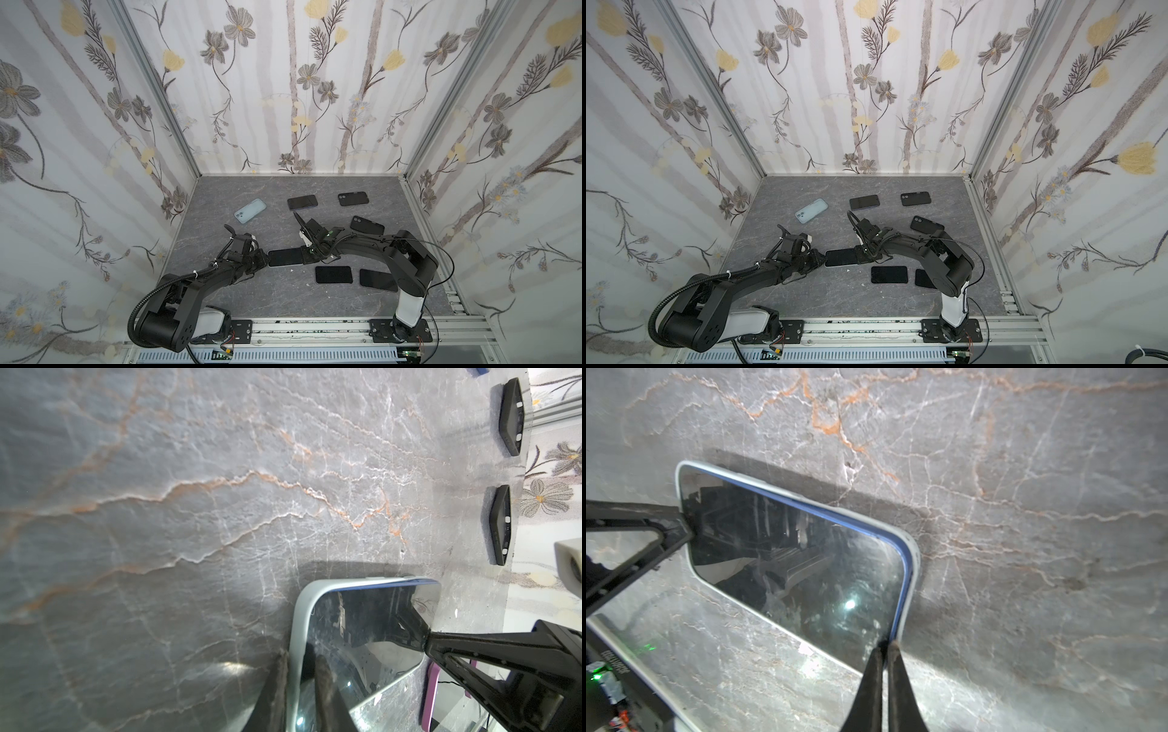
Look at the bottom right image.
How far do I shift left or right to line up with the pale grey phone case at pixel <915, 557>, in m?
Right: 0.014 m.
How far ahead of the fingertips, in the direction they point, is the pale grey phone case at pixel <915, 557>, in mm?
15 mm.
